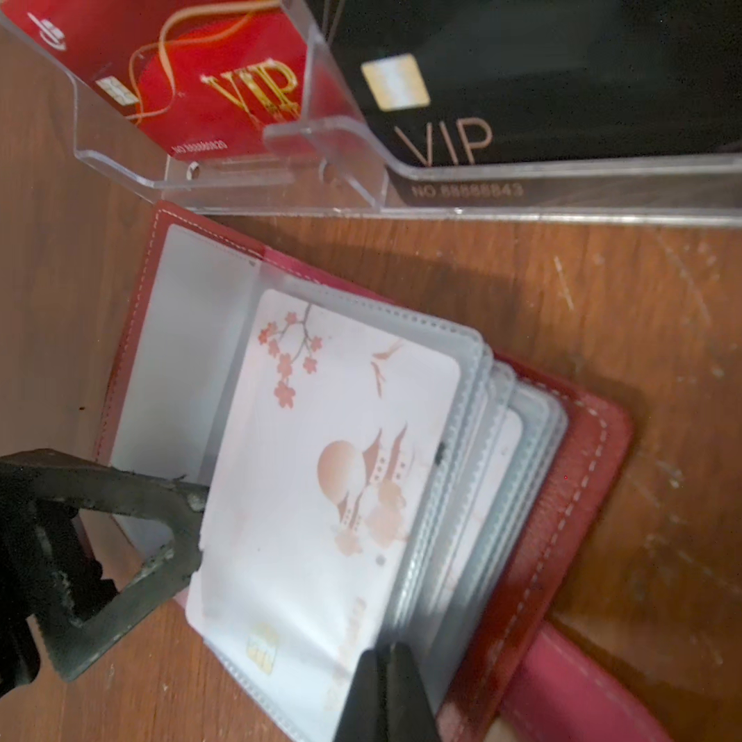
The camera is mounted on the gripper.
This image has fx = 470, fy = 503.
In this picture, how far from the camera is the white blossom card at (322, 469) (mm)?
100 mm.
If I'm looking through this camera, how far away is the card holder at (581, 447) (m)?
0.087 m.
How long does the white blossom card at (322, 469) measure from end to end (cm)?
8.6 cm.
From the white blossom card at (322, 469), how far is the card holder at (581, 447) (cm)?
5.2 cm.
